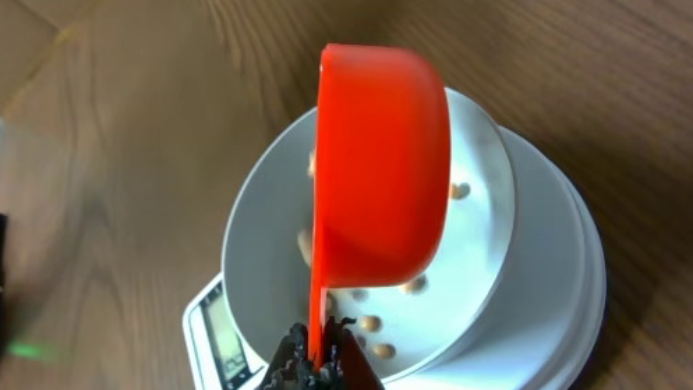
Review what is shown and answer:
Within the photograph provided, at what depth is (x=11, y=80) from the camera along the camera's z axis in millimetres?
803

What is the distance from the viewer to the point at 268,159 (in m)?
0.21

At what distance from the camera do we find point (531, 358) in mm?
161

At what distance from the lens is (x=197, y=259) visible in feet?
1.08

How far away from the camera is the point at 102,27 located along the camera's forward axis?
2.263 ft

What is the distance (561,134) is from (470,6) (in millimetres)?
120

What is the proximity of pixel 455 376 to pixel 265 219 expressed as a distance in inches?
4.04

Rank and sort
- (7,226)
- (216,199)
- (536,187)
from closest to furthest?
(536,187) < (216,199) < (7,226)

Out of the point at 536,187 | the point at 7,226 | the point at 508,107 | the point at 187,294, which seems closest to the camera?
the point at 536,187

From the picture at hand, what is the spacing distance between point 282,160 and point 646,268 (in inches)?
6.19

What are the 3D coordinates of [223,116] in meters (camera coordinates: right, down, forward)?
(-0.110, -0.070, 0.397)

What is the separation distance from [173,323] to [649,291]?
0.915 feet

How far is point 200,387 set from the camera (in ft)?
0.84

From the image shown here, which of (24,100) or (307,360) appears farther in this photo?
(24,100)

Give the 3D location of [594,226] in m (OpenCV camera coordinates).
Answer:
(0.099, 0.013, 0.190)

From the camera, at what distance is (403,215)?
0.320 ft

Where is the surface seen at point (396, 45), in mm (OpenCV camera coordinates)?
(34, -105, 324)

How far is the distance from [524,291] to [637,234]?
6.6 cm

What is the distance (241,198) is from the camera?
0.20 metres

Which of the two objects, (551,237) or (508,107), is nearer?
(551,237)

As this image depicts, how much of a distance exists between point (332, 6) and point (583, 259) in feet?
0.98

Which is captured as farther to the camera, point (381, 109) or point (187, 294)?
point (187, 294)

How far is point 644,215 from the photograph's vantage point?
0.20 meters
